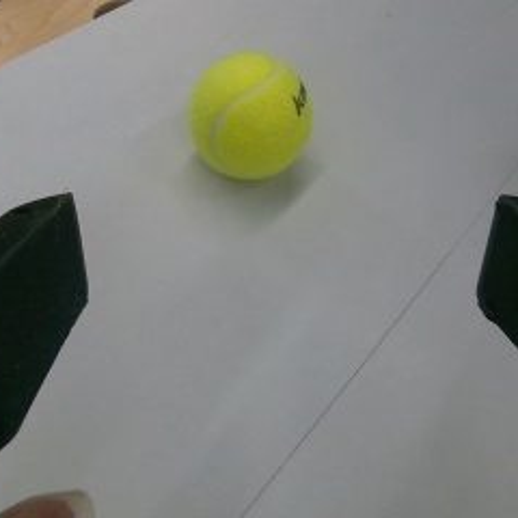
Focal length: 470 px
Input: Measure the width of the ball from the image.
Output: roughly 6.3 cm
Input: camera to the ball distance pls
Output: Roughly 22.6 cm.
